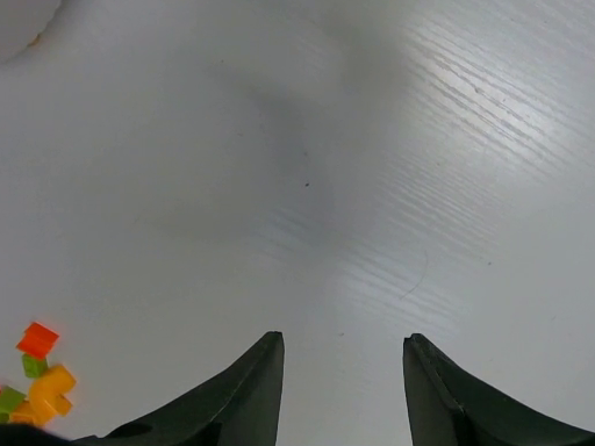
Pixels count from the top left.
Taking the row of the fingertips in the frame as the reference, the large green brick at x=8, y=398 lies below it.
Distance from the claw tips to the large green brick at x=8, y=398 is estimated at 26 cm.
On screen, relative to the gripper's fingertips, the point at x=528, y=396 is lower.
